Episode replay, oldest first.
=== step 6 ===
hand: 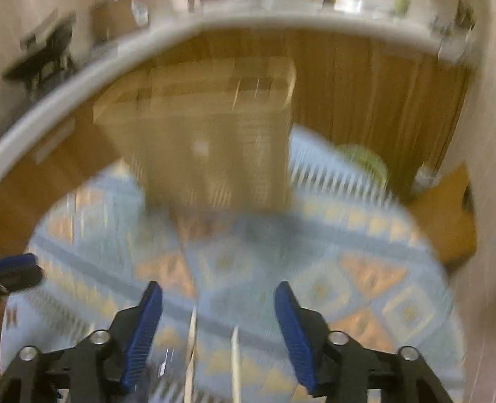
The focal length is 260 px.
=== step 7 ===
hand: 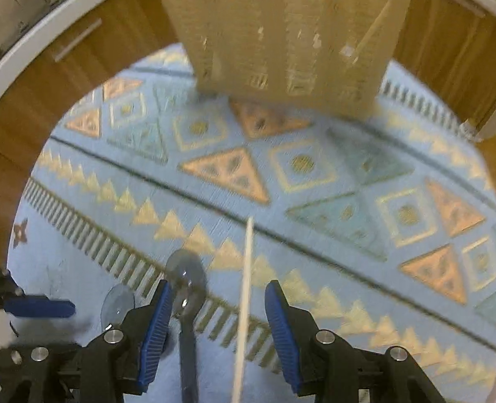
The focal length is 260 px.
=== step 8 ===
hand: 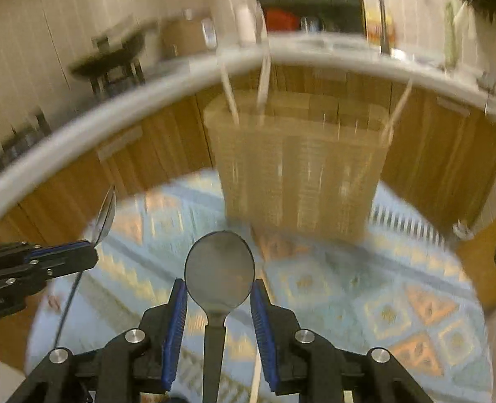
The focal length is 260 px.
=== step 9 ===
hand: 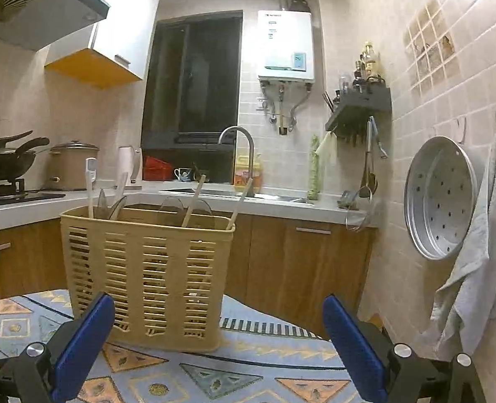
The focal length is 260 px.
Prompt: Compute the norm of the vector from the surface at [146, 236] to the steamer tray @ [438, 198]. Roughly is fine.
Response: 25 inches.

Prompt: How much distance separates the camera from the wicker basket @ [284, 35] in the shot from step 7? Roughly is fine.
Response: 6 inches.

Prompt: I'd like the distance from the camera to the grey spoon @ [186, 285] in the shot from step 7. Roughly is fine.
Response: 7 inches.

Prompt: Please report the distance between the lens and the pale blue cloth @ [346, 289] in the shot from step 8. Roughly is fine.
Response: 10 inches.

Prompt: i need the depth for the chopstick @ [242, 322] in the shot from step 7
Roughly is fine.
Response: 7 inches.

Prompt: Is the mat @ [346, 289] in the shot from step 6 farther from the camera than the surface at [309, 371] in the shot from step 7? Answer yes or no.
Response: Yes.

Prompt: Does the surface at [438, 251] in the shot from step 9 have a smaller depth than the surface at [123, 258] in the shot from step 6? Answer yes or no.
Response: No.

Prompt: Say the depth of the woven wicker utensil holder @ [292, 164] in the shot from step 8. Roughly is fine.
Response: 10 inches.

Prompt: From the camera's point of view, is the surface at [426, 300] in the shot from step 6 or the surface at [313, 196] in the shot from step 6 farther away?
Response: The surface at [313, 196] in the shot from step 6.

